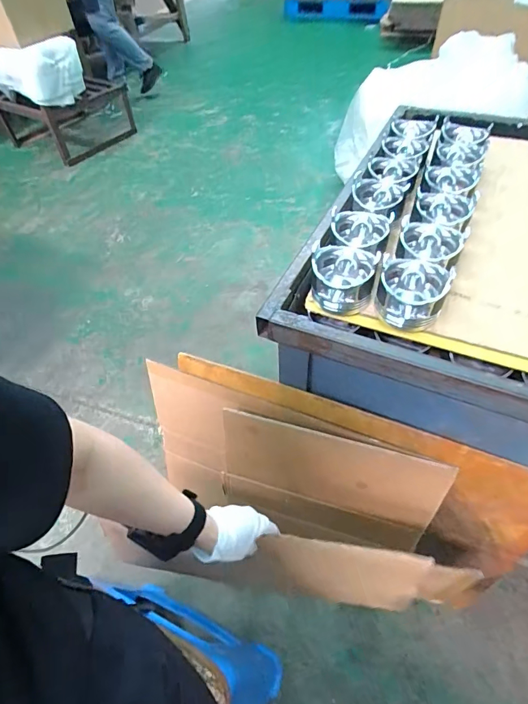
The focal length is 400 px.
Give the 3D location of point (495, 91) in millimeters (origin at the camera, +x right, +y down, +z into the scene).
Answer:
(1002, -1127, 1722)

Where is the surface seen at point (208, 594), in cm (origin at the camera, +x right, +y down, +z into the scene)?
(-12.2, 53.1, 87.1)

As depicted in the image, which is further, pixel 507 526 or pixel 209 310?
pixel 209 310

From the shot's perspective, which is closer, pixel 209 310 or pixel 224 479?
pixel 224 479

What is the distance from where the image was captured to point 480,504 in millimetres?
631

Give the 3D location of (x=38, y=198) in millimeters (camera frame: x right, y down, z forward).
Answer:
(-1159, -791, 2043)

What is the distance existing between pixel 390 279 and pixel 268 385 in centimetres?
25.5

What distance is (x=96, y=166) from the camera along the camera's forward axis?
2.29 metres

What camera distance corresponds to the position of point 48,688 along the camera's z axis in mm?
236

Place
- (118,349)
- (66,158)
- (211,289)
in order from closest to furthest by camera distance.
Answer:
(118,349), (211,289), (66,158)

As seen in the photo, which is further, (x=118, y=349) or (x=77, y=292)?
(x=77, y=292)

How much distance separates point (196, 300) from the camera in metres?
1.57

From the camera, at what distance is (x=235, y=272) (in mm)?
1649

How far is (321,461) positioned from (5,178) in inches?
96.45

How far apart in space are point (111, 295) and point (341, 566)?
1.29 meters

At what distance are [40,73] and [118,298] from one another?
1.20m

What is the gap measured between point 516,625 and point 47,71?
272.6 centimetres

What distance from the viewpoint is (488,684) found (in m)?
0.78

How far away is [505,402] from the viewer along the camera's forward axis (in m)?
0.45

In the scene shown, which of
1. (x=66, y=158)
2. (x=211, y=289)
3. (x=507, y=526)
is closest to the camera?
(x=507, y=526)

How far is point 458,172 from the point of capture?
69.6cm

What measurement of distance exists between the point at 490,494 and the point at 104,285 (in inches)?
56.45

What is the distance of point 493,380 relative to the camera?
445mm
